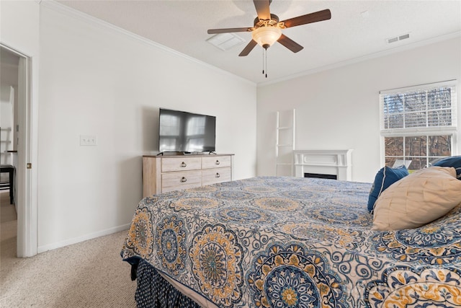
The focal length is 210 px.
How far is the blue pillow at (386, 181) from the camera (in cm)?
118.3
